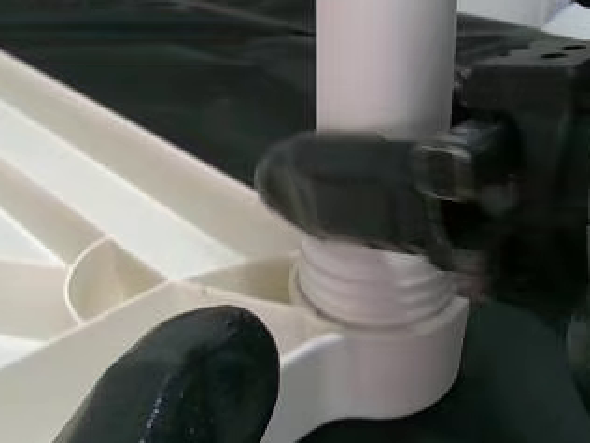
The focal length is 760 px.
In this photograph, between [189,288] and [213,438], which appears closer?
[213,438]

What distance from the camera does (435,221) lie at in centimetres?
16.0

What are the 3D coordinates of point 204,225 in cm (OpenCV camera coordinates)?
(-3.2, 0.2, 27.8)

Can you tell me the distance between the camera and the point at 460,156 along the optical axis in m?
0.14

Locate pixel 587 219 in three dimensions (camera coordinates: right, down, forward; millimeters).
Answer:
(56, 0, 142)

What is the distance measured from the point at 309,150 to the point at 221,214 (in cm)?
9.3

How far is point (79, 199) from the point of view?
30.2cm

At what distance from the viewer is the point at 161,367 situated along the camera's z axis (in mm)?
79

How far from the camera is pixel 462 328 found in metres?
0.22

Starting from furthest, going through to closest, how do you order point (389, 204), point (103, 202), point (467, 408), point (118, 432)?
point (103, 202) > point (467, 408) > point (389, 204) > point (118, 432)

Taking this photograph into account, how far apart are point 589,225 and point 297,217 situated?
0.258 feet

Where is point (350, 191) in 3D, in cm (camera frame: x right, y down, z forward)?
(1.3, -0.7, 17.7)

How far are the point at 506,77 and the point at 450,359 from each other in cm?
9.5

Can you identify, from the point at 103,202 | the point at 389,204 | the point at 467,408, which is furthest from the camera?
the point at 103,202

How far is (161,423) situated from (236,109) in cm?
34.6

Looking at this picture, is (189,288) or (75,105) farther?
(75,105)

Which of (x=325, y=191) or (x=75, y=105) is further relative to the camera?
(x=75, y=105)

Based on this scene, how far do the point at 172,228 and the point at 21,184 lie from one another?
0.08 m

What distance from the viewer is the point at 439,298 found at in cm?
20.6

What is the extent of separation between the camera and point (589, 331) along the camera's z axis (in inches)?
3.54

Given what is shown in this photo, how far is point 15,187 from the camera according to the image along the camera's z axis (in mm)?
316

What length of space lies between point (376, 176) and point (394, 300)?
1.81 inches

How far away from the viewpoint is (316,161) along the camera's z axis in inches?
7.23
